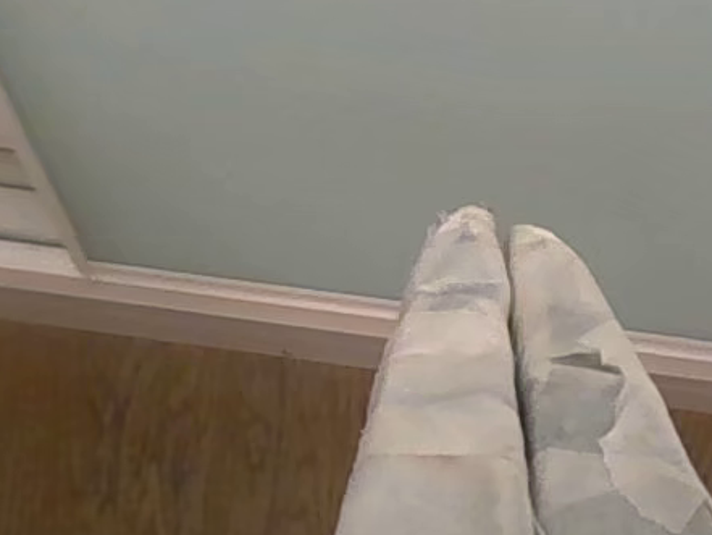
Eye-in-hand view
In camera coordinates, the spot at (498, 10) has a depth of 46.3 centimeters.
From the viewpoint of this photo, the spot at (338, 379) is 75.0 centimeters away.
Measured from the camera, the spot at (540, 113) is 52.7 centimeters away.
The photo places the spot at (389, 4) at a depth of 47.2 centimeters.
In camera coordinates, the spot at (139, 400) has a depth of 74.2 centimeters.
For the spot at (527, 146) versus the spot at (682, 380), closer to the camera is the spot at (527, 146).
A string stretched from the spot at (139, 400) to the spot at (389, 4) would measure 38.2 centimeters.
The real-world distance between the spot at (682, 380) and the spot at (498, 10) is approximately 37.6 centimeters.
